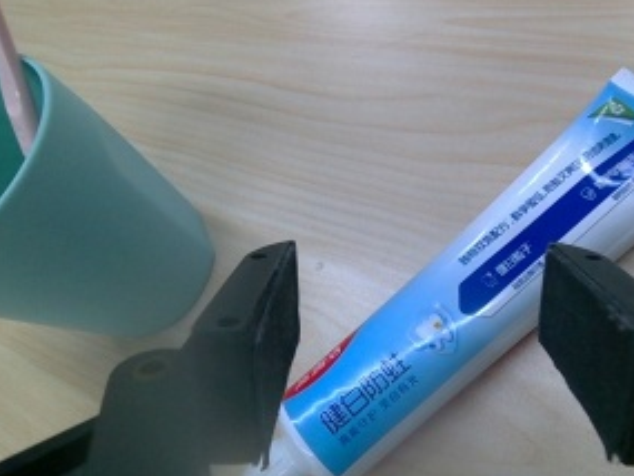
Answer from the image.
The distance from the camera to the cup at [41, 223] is 0.155 metres.
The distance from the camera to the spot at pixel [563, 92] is 0.201 metres.
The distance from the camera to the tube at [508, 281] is 0.151 metres.
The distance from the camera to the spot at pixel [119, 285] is 0.192 metres.
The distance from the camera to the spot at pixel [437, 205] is 0.203 metres.
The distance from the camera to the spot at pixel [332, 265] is 0.211 metres.
